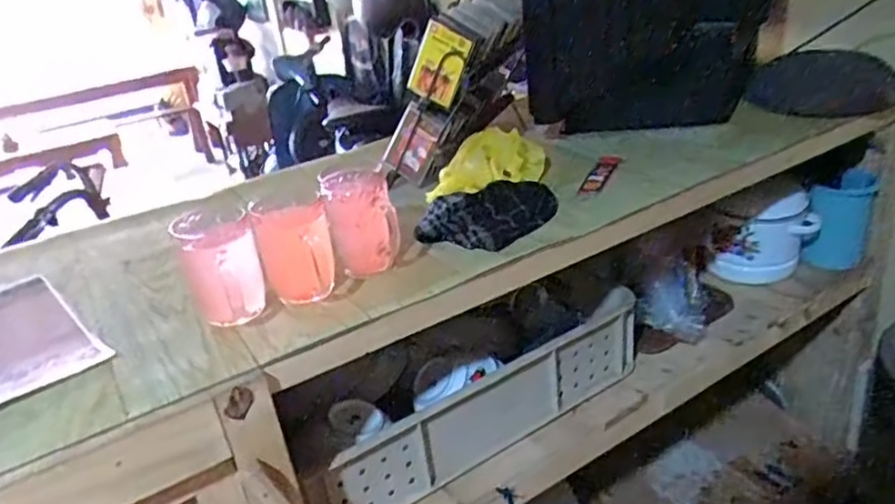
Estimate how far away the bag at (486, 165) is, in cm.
96.2
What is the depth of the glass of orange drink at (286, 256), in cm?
72.4
